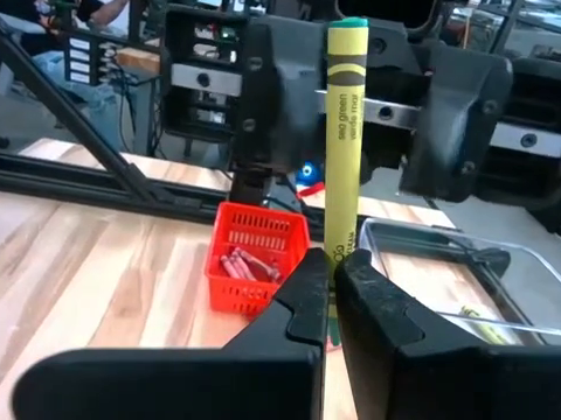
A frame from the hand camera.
What's the camera depth reading for pixel <324, 254>? Tell me briefly. -> The distance from the camera to pixel <324, 254> is 10.1 cm.
depth of pixel <371, 162>
Tell me briefly. -> Along the camera's viewing axis, pixel <371, 162> is 17.8 cm out.
Tell me if pixel <253, 43> is nearer to the camera than 40 cm. -> yes
